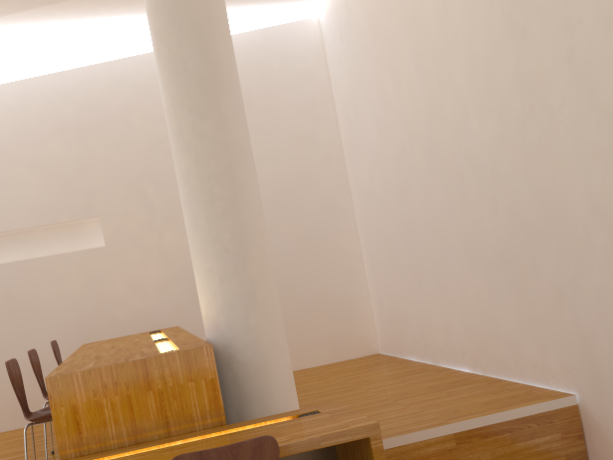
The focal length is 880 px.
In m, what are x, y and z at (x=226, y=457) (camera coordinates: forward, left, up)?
(3.07, 0.28, -0.80)

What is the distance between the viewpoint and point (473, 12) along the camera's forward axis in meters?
4.92

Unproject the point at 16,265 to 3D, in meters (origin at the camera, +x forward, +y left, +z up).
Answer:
(7.48, 2.43, -0.30)

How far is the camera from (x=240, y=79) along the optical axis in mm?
7976

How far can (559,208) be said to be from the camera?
4319 mm

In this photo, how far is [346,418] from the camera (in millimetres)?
3670

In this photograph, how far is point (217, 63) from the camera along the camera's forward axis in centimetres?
468

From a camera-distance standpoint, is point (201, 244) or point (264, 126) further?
point (264, 126)

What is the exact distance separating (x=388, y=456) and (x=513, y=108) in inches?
75.1

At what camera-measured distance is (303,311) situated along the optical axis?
7923mm

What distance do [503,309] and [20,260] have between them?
4.26 meters

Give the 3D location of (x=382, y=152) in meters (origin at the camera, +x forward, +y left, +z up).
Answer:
(6.97, -0.60, 0.61)

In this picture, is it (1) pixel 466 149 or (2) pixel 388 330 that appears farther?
(2) pixel 388 330

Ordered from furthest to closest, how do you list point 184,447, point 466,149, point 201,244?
1. point 466,149
2. point 201,244
3. point 184,447

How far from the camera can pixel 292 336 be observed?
310 inches

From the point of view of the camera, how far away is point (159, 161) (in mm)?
7784

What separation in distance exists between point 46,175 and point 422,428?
14.9 ft

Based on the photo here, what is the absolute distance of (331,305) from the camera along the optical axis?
7.98 m

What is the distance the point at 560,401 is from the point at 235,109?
2262 millimetres

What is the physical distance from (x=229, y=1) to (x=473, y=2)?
319cm

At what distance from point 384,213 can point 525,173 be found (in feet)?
8.64

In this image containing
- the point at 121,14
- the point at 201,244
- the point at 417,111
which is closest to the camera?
the point at 201,244

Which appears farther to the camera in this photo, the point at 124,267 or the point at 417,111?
the point at 124,267
